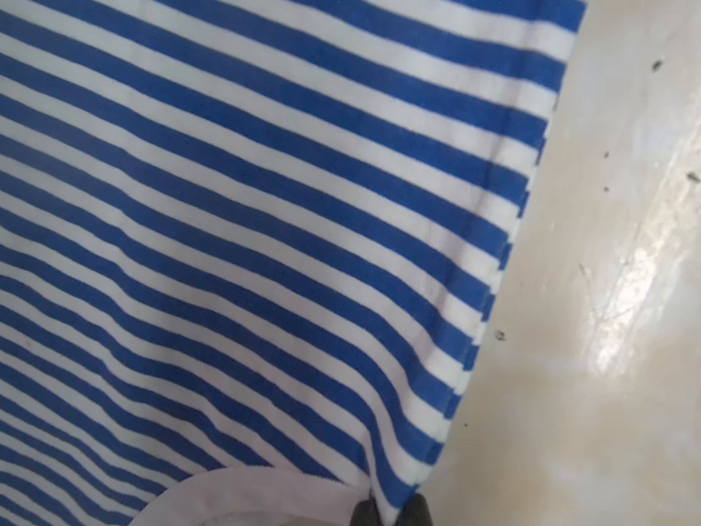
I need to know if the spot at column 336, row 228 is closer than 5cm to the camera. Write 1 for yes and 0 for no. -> 0
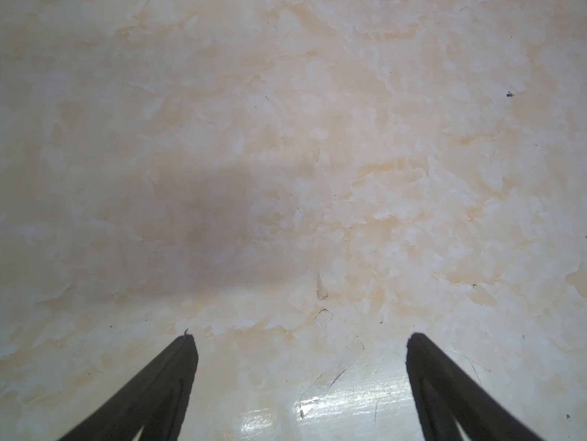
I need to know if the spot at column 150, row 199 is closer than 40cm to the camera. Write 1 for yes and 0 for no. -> 1
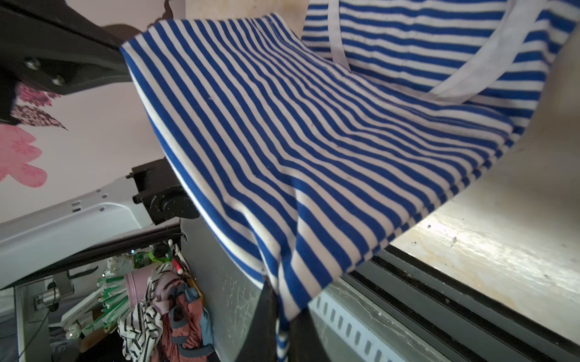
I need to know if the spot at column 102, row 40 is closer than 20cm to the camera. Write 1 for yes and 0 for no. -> 1
